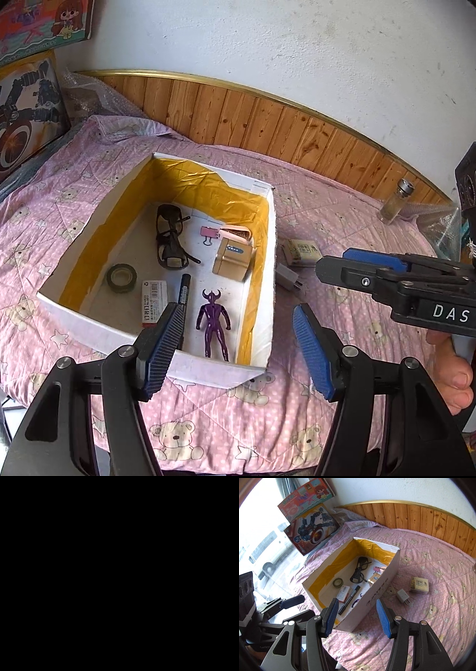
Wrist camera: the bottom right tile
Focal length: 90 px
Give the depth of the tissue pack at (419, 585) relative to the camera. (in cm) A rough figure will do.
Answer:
27 cm
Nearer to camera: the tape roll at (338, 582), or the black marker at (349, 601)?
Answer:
the black marker
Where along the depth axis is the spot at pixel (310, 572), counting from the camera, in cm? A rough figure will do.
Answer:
53 cm
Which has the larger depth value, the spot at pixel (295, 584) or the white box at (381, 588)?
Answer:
the spot at pixel (295, 584)
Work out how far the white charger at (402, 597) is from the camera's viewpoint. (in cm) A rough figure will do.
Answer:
27 cm
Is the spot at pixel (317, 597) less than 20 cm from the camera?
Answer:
no
